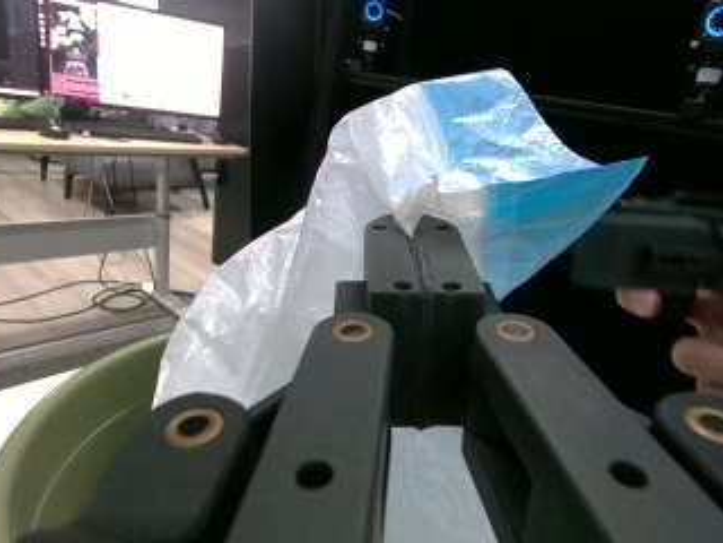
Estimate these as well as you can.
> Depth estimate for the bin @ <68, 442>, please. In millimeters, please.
Around 213 mm.
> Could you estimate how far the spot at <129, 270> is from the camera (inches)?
Around 97.0 in.
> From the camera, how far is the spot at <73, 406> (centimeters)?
Around 21.7 cm.
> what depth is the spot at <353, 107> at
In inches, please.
Around 65.8 in.
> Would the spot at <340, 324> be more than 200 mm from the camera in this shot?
No.
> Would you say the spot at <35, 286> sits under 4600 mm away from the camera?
Yes.
